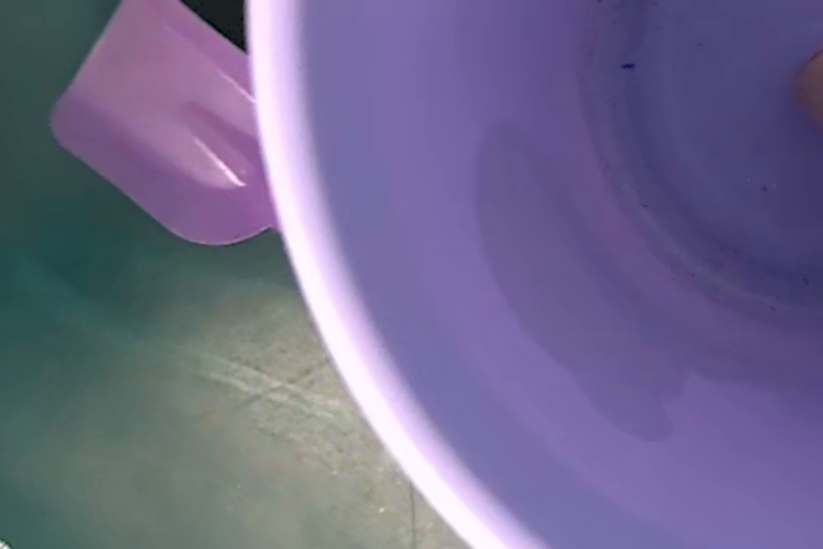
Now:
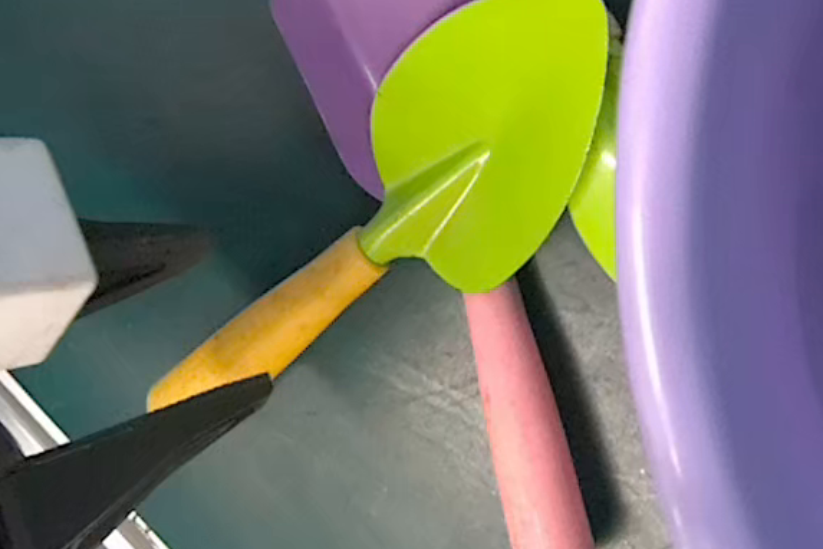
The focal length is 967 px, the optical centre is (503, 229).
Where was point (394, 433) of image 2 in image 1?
[241, 432]
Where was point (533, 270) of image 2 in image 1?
hidden
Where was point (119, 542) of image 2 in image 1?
out of view
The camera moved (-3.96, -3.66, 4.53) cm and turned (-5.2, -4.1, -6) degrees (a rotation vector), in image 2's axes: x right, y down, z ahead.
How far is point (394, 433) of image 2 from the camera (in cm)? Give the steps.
In image 1: (241, 432)
Lens distortion: small, but non-square pixels can throw off triangulation
Depth ≈ 33.2 cm
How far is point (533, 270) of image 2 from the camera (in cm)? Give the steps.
In image 1: hidden, so can't triangulate
Depth ≈ 30.8 cm
